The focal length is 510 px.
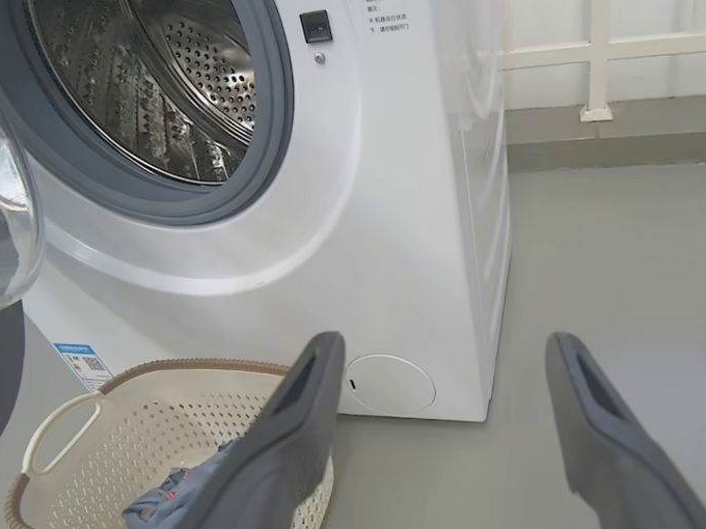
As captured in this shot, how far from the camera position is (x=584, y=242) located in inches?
33.58

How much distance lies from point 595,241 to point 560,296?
0.554ft

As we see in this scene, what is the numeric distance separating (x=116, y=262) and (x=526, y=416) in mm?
496

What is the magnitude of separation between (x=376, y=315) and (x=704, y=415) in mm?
383

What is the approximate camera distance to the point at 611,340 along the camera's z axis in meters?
0.653

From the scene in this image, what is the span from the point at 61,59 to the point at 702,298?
0.845 m

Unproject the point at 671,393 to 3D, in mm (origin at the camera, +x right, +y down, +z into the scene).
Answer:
(369, 152, 560)

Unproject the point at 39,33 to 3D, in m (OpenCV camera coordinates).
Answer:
(-0.315, -0.234, 0.559)

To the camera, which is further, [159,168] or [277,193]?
[159,168]

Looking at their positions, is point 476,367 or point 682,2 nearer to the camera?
point 476,367

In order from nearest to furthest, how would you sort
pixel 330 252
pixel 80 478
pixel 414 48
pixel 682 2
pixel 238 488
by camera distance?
pixel 238 488 → pixel 414 48 → pixel 330 252 → pixel 80 478 → pixel 682 2

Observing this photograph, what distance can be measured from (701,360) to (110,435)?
70.0cm

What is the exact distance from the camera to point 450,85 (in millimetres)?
382

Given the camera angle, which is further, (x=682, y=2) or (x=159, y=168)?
(x=682, y=2)

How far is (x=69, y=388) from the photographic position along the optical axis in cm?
86.3

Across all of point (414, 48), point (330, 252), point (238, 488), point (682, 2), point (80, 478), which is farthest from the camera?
point (682, 2)

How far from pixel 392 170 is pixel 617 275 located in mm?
518

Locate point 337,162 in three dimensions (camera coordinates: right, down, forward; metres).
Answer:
(-0.013, -0.087, 0.448)

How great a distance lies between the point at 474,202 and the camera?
486mm

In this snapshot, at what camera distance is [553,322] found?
2.319 ft

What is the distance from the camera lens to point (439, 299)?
1.582 ft

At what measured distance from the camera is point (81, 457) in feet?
1.910

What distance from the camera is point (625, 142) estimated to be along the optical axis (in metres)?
1.009
